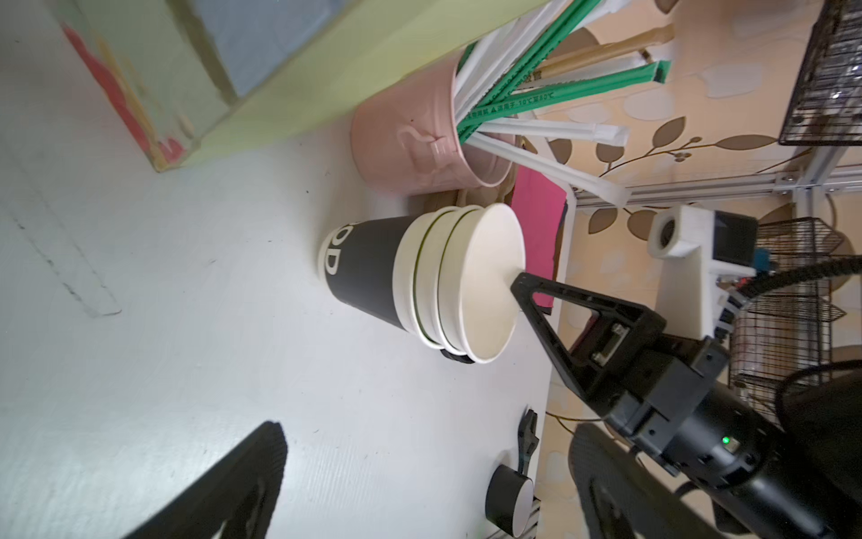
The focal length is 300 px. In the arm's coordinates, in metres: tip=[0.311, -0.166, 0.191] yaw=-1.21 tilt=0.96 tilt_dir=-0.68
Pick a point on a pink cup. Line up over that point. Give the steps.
Pink cup: at (411, 158)
Where the gripper would land: (224, 343)
Error right in the picture ≈ 0.103 m
Error up in the picture ≈ 0.127 m
Picture right, in the arm's axes = (cos(yaw), sin(yaw)) = (cos(-1.21), sin(-1.21)) = (0.353, -0.936)
Picture up, in the arm's axes = (-sin(yaw), cos(yaw)) = (0.936, 0.353)
Move = error right * picture right + error up * picture up = 0.103 * (0.353, -0.936) + 0.127 * (0.936, 0.353) = (0.155, -0.052) m
Target = tip + move = (0.311, -0.166) + (0.155, -0.052) = (0.466, -0.218) m
Length of the move = sqrt(0.155^2 + (-0.052)^2) = 0.163 m
Lined up already (within 0.02 m)? 0.163 >= 0.02, so no
